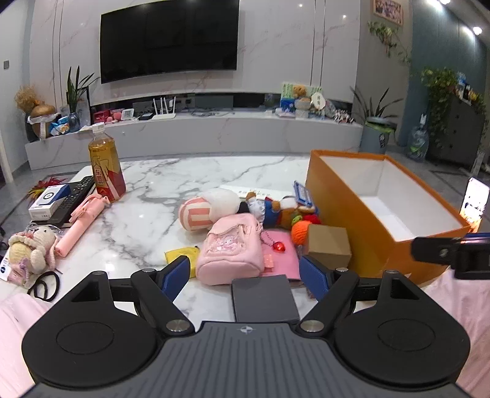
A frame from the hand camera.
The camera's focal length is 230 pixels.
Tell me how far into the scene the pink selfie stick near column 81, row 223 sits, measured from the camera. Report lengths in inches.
14.5 in.
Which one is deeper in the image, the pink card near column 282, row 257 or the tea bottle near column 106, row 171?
The tea bottle.
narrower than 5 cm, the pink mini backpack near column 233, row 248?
No.
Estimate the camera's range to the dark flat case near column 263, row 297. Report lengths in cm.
25.7 cm.
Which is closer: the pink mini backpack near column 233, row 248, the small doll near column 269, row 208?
The pink mini backpack.
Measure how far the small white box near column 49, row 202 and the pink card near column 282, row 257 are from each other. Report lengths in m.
0.513 m.
